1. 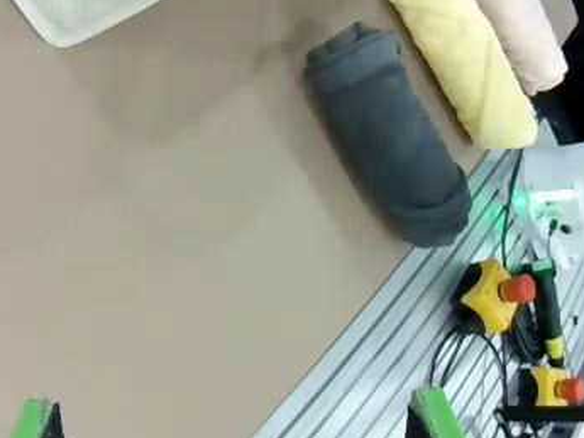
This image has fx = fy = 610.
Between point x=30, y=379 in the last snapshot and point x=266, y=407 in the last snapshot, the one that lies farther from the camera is point x=266, y=407 in the last snapshot.
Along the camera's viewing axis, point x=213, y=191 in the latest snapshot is 460 mm out.
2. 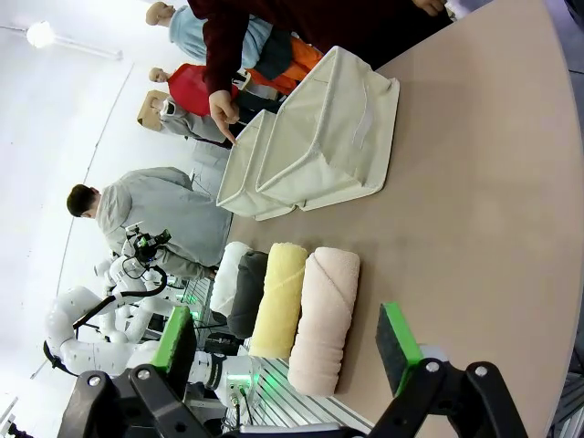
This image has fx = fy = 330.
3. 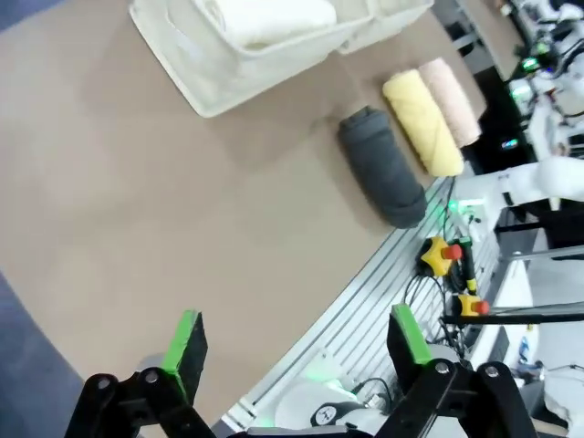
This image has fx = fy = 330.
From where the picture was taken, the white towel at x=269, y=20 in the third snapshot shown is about 412 mm away.
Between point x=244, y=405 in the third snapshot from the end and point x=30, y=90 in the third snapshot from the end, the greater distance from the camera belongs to point x=244, y=405 in the third snapshot from the end.
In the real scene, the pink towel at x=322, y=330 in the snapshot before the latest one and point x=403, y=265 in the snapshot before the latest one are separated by 144 mm, point to point.
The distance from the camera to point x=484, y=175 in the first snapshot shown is 938 mm.
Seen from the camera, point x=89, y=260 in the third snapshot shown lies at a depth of 318 mm.
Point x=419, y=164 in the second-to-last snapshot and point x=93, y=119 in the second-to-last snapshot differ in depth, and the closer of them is point x=419, y=164 in the second-to-last snapshot.
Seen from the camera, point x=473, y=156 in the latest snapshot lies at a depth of 2342 mm.
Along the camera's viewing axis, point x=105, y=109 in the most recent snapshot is 342 mm out.
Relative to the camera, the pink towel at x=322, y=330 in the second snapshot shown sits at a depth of 447 mm.
